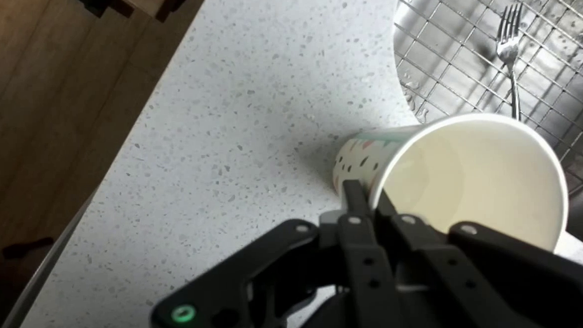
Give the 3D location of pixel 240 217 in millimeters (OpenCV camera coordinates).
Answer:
(-37, 38, 261)

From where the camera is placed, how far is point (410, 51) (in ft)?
1.506

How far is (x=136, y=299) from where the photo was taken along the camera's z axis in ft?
0.886

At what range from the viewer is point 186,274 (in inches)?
10.53

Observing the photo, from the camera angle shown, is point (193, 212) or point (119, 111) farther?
point (119, 111)

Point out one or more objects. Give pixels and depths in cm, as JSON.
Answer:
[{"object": "counter", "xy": [231, 111], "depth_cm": 24.9}, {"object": "coffee cup", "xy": [489, 176], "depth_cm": 19.7}, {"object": "fork", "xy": [509, 50], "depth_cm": 45.6}]

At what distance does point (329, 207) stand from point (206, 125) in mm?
104

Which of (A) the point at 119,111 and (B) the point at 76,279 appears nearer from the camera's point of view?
(B) the point at 76,279

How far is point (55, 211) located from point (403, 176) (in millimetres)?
1332

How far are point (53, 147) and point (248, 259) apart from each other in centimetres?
133.4

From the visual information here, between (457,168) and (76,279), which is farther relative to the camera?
(76,279)

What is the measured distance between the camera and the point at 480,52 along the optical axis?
467mm

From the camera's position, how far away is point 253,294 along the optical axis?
0.096 m

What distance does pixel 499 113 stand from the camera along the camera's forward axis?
0.483 metres

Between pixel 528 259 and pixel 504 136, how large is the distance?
0.280 ft

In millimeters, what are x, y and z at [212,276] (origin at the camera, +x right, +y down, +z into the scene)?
(-21, 30, 98)

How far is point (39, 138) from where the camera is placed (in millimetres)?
1187

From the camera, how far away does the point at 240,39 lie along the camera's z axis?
242mm
